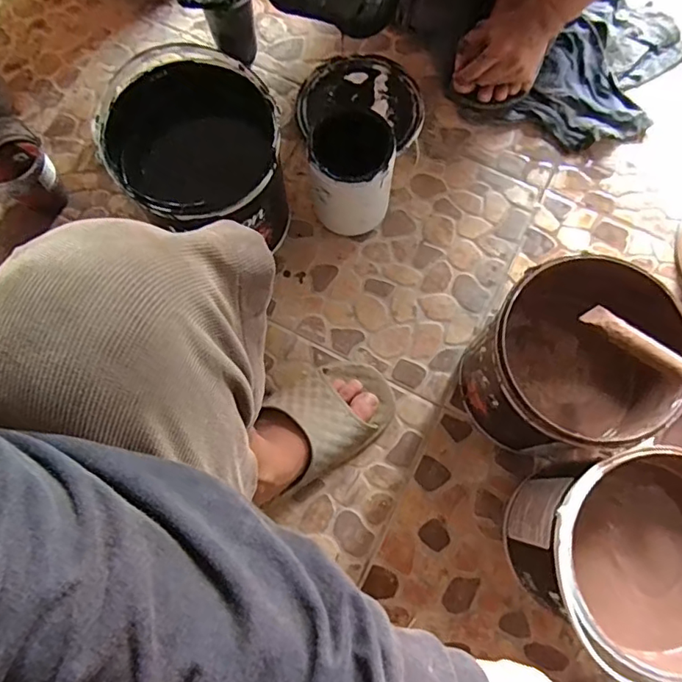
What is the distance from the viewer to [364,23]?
43.7 cm

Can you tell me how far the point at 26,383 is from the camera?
0.678ft

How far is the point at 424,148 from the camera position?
0.783 m

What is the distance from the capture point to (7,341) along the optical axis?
0.208 metres

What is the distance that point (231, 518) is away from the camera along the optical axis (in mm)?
216

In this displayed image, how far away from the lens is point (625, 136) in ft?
2.563

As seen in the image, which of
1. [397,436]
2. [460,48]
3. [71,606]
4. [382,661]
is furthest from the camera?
[460,48]

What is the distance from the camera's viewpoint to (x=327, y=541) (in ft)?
2.055

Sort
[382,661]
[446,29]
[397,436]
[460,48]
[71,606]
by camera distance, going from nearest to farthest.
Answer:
1. [71,606]
2. [382,661]
3. [397,436]
4. [460,48]
5. [446,29]

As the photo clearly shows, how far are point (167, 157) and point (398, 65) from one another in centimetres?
40.0

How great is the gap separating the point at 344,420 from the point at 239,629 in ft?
1.385

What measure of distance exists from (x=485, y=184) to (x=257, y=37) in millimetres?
430

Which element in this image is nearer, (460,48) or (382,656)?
(382,656)

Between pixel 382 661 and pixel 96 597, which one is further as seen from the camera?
pixel 382 661

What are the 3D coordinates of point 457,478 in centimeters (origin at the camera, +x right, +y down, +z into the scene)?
(13.8, 16.2, 64.4)

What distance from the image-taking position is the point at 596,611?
49.5cm

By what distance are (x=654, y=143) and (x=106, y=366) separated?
0.841 meters

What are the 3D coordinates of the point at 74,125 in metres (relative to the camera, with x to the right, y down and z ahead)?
(-0.401, -0.324, 0.813)

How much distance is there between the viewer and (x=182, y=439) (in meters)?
0.236

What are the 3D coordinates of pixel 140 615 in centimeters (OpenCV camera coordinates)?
(-6.5, 8.9, 17.6)

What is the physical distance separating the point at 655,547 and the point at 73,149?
88.0 cm

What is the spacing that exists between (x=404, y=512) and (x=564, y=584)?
0.220 metres

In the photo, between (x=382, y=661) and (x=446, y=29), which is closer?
(x=382, y=661)
